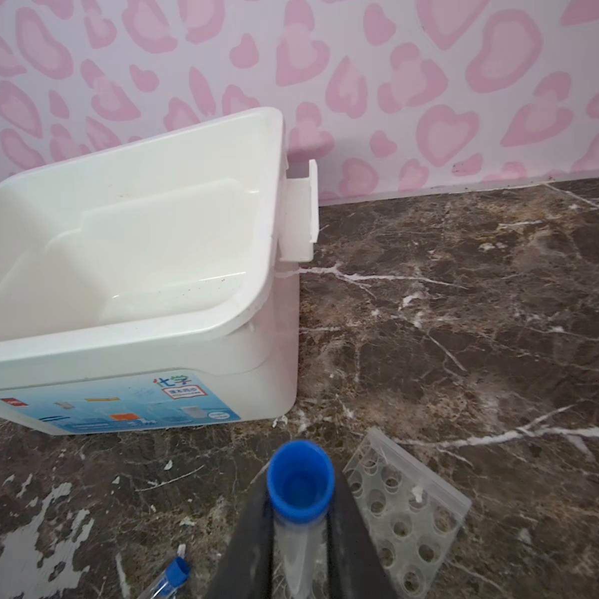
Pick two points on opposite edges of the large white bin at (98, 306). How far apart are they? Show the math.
Actual size ≈ 25.6 cm
Edge pixels: (58, 163), (82, 432)
Size in the image = sqrt((82 - 58)^2 + (432 - 163)^2) = 270 px
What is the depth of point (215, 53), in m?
0.41
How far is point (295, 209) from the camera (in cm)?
25.1
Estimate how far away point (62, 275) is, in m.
0.41
